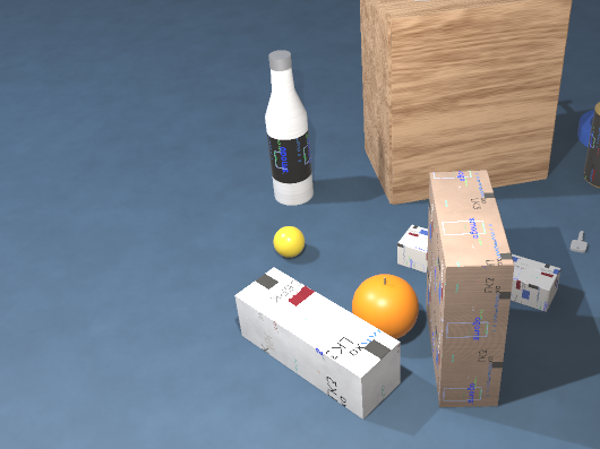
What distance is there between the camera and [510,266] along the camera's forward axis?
0.678 m

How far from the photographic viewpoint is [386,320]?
2.765 feet

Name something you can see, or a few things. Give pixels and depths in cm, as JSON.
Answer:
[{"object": "box", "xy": [466, 287], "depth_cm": 69.6}]

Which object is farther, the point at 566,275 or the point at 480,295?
the point at 566,275

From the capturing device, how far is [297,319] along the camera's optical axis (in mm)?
832

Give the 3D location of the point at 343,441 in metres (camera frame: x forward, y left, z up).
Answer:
(0.781, -0.046, -0.226)

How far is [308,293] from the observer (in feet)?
2.833

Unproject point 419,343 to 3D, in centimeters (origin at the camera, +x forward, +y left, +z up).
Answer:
(88.0, -14.1, -14.0)

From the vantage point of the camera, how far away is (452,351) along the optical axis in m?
0.749

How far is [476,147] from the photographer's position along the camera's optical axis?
41.84 inches

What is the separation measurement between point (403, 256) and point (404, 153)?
0.158 metres

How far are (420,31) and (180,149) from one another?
1.646 ft

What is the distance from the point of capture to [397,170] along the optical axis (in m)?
1.063

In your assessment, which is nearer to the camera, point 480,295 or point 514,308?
point 480,295

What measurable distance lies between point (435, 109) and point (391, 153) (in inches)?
3.46

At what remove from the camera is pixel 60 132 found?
1351 mm

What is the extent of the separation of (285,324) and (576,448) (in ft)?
1.068
